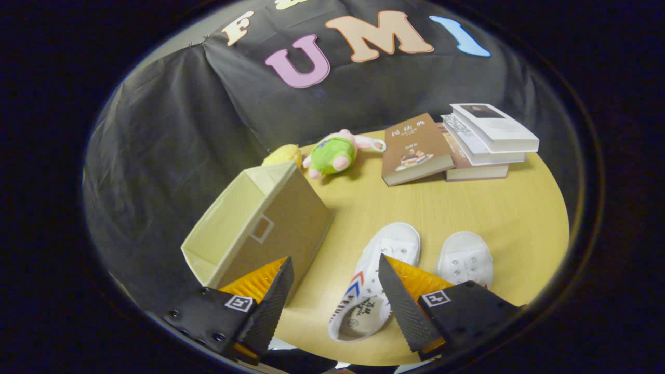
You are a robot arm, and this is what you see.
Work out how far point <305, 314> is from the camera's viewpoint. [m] about 0.229 m
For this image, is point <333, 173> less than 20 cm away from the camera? nope
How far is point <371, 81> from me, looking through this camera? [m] about 0.562 m
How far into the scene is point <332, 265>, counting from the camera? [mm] about 295 mm
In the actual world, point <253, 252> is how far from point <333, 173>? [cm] about 34.2 cm
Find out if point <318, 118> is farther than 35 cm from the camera yep
